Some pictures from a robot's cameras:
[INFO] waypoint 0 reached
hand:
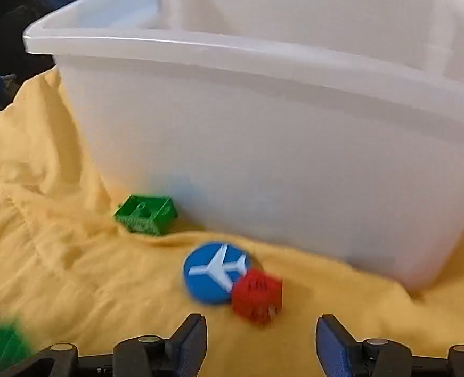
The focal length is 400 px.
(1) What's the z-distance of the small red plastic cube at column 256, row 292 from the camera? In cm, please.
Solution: 19 cm
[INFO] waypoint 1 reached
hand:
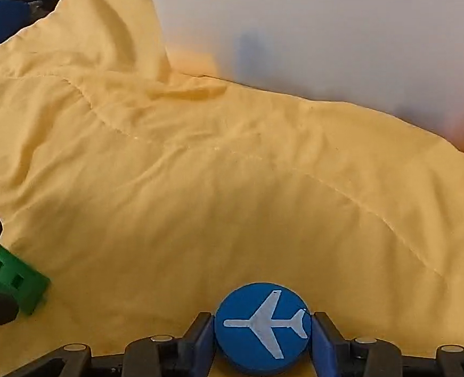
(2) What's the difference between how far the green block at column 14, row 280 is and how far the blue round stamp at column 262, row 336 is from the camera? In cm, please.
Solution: 4 cm
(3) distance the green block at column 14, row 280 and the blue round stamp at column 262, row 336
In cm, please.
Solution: 12 cm
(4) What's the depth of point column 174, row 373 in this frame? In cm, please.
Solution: 9 cm
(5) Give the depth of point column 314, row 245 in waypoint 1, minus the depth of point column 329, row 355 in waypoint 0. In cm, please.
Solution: 8 cm
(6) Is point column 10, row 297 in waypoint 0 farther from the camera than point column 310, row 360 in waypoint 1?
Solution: yes
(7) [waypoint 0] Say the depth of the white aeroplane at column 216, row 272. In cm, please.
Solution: 21 cm
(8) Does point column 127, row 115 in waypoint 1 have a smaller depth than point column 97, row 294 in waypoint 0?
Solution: no
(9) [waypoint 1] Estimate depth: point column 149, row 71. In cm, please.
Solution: 30 cm
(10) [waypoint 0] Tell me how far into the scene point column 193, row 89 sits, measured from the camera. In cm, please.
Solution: 18 cm
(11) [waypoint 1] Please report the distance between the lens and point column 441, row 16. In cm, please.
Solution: 17 cm
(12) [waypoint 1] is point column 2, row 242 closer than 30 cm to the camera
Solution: yes
